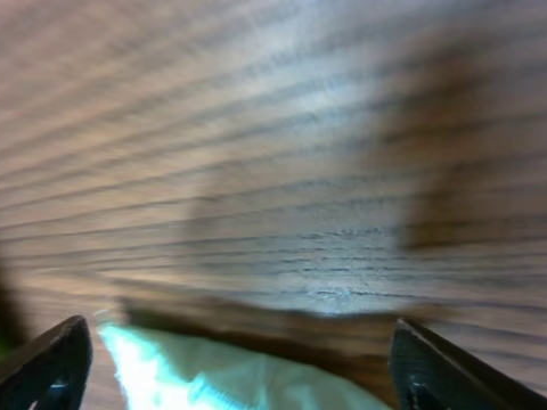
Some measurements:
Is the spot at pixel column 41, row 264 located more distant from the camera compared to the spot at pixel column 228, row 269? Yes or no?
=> yes
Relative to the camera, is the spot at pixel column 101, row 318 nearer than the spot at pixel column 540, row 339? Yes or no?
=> no
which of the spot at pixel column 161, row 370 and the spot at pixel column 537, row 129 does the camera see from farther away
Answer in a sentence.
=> The spot at pixel column 161, row 370, it's more distant.
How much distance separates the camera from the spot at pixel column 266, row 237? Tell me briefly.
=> About 0.128 meters from the camera.
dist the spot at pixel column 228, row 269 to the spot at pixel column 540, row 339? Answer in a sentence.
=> That's roughly 0.100 meters.
